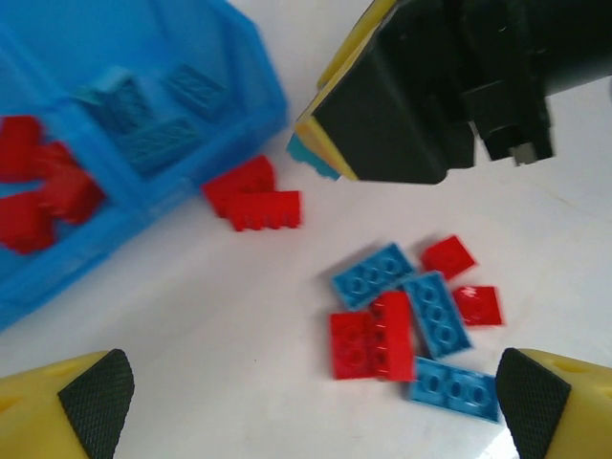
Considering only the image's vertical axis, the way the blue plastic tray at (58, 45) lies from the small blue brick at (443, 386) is up.
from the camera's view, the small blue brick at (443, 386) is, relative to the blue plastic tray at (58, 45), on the right.
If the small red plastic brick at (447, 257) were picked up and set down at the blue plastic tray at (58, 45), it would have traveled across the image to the left.
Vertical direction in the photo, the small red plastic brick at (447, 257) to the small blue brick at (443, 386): down.
